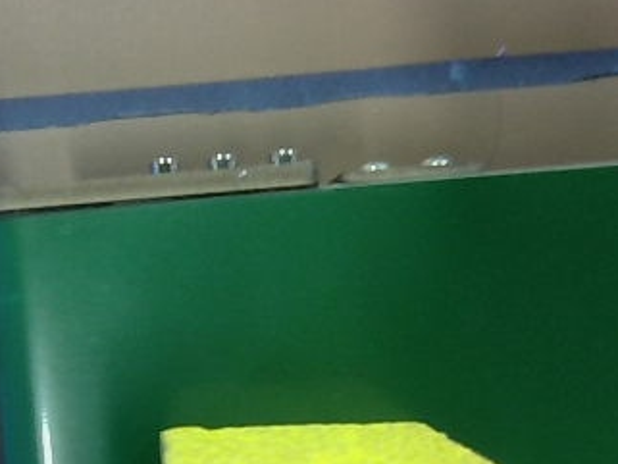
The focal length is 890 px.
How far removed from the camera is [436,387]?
20.9 centimetres

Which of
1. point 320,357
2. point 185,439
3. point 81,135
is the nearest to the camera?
point 185,439

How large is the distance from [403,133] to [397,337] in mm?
90

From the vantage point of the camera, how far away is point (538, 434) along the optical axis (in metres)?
0.211

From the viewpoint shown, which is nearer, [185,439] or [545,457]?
[185,439]

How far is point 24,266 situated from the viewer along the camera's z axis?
20.0cm

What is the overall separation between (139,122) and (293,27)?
55 mm

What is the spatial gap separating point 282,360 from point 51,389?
0.054m

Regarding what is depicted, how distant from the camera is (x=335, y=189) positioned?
20.8cm

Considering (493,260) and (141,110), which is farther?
(141,110)

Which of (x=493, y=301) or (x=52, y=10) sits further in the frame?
(x=52, y=10)

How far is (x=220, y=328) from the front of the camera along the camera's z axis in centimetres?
20.4

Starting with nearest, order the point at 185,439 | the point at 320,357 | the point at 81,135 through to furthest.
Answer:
the point at 185,439 → the point at 320,357 → the point at 81,135

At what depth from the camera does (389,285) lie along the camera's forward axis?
0.209 meters

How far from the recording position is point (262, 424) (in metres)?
0.203

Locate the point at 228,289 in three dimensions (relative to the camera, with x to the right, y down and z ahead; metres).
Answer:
(-0.019, 0.013, 0.204)

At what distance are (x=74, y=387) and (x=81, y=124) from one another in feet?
0.325

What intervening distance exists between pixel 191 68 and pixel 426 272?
0.107m

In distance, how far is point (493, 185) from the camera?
21.2 cm

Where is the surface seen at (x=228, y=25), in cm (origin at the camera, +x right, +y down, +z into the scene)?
(-2.5, -6.2, 27.6)

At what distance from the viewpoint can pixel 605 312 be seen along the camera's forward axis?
0.214 meters

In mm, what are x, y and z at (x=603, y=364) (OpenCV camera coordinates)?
(68, 31, 214)

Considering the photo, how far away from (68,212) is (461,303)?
9.3 centimetres
